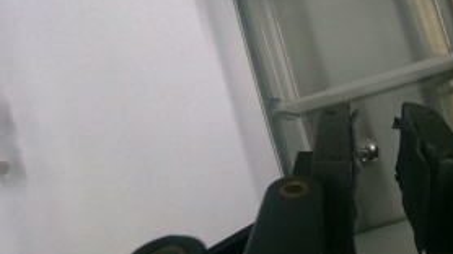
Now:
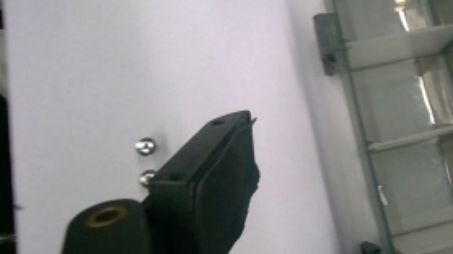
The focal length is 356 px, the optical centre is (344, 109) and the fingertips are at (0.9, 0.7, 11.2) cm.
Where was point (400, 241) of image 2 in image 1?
[362, 241]
